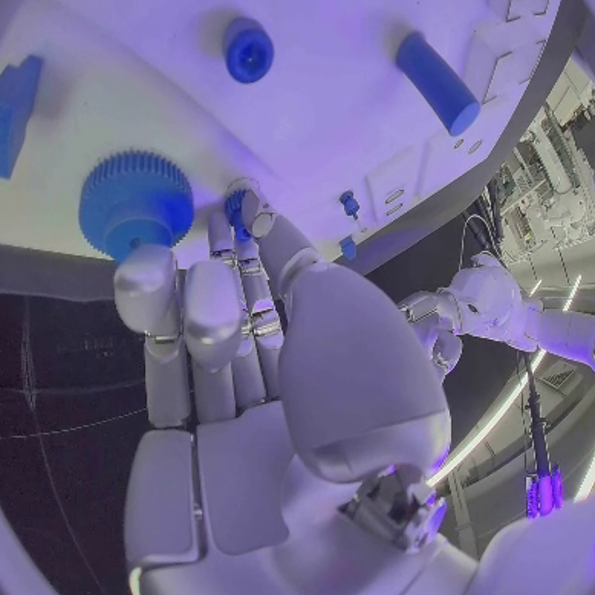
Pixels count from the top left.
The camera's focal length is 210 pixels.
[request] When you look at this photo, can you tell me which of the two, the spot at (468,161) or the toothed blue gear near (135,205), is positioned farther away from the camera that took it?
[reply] The spot at (468,161)
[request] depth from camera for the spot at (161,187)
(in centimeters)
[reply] 7.5 cm
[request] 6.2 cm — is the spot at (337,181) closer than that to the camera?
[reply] No
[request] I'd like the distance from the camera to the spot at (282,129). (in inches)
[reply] 3.1 in
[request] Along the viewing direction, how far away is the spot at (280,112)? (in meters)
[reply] 0.071 m
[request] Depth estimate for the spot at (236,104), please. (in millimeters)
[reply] 60 mm
